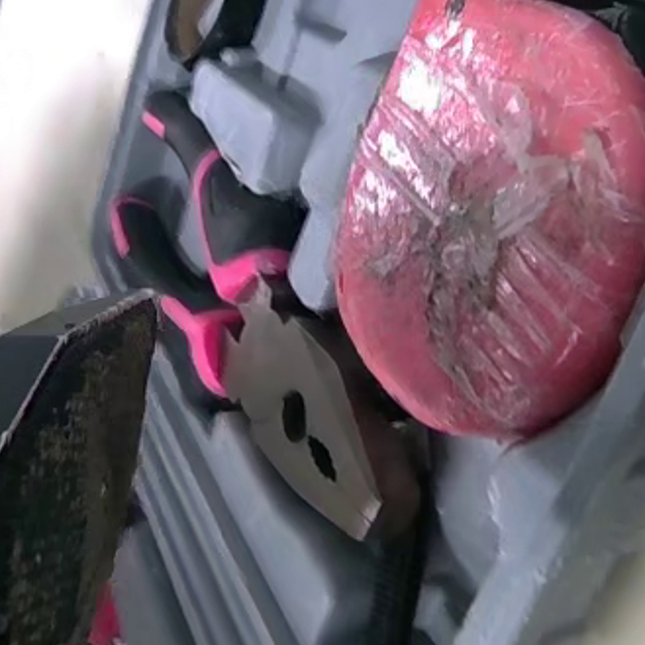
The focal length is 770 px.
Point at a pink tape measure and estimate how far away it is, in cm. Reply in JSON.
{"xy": [502, 208], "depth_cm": 9.0}
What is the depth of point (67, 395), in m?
0.07
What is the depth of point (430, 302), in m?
0.10
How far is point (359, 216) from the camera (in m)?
0.11
